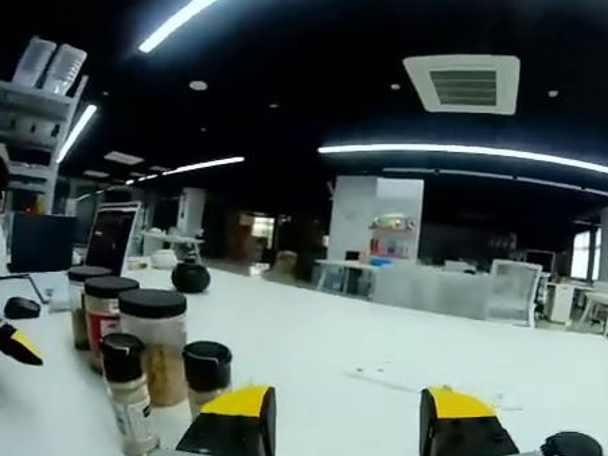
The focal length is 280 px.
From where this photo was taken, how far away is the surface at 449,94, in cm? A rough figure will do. Roughly 213 cm
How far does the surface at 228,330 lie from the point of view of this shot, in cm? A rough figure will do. Roughly 54 cm
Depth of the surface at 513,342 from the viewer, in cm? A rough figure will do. Roughly 53 cm
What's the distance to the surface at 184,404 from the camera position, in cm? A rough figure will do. Roughly 26 cm
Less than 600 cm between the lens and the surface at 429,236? Yes
